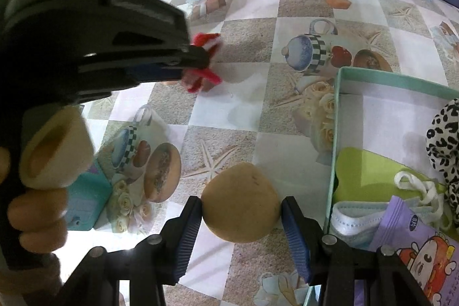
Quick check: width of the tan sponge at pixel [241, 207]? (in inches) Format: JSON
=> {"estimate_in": 2}
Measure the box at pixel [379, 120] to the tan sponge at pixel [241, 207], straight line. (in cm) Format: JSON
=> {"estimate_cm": 11}
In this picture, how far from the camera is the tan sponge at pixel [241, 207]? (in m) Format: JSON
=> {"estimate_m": 0.11}
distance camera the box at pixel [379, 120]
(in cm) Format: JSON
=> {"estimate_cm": 12}
